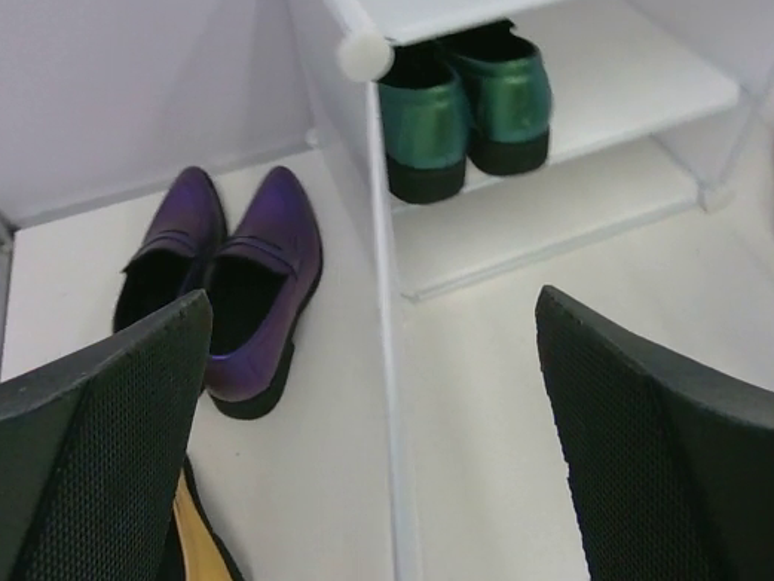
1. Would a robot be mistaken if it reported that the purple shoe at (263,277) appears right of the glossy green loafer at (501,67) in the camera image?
yes
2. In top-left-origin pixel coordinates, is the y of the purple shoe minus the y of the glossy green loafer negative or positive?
positive
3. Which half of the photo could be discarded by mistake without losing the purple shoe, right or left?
right
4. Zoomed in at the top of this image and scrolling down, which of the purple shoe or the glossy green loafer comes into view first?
the glossy green loafer
